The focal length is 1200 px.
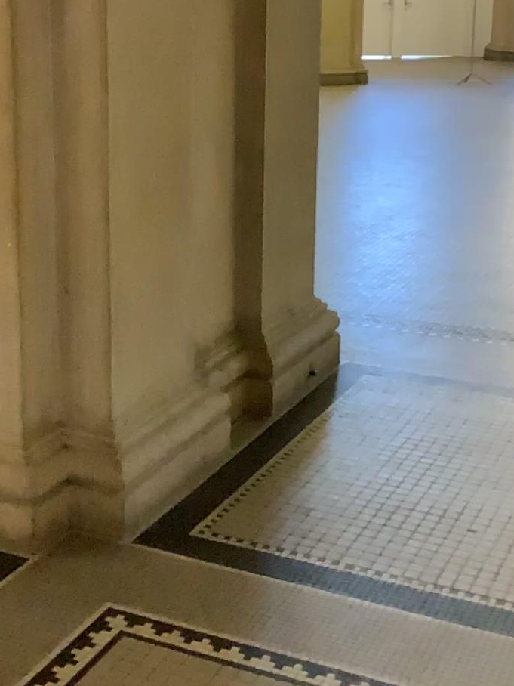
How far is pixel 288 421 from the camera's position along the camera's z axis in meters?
4.30

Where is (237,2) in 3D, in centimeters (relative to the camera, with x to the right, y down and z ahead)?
(-7, -118, 409)

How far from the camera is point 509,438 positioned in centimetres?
416

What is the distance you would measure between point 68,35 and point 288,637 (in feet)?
5.47

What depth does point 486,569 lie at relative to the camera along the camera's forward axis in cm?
328

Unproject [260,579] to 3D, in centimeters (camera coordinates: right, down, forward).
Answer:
(1, 61, 320)

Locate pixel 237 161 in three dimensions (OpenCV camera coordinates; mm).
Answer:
(-69, -654, 4280)

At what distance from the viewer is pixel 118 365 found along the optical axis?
3485 mm

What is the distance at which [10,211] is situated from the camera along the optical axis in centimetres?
325

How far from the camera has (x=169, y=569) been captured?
10.7 ft

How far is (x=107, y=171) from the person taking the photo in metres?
3.34

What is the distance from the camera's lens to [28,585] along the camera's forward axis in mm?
3151

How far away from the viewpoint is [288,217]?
454 cm
